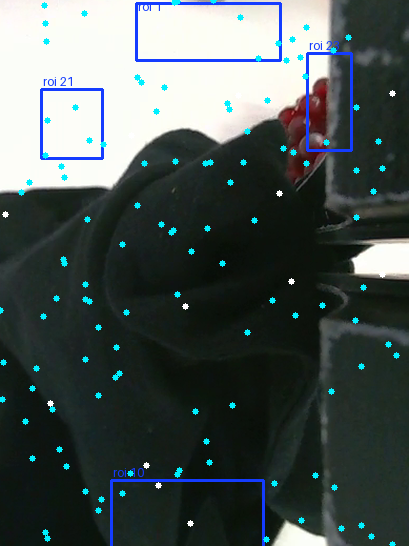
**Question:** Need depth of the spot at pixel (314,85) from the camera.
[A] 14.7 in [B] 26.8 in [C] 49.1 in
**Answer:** A

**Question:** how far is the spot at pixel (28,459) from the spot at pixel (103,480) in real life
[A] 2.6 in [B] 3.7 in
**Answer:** A

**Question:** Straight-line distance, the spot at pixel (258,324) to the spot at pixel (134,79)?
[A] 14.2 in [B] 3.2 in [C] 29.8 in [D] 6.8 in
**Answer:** A

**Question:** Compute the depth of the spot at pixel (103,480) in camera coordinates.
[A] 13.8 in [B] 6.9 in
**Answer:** B

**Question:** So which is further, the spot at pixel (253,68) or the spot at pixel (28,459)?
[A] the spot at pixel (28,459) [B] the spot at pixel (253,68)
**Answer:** B

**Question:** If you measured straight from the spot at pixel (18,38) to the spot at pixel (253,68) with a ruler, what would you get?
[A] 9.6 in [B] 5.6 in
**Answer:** A

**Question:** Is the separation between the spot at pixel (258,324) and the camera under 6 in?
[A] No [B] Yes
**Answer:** B

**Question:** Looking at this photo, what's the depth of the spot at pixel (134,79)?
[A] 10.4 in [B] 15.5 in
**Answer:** B

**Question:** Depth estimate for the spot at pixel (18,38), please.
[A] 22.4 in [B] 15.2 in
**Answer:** B

